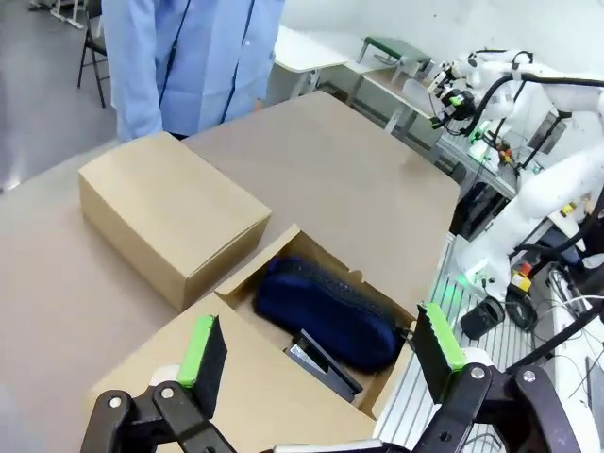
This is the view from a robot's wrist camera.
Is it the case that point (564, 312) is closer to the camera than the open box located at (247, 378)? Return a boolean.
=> False
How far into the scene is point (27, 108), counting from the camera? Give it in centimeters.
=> I'd say 162.2 centimeters.
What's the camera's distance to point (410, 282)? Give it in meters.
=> That's 0.654 meters.
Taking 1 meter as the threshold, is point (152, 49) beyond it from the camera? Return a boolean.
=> False
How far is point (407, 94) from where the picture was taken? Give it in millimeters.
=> Looks like 1908 millimeters.
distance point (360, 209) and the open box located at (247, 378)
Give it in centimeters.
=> Approximately 51.2 centimeters.
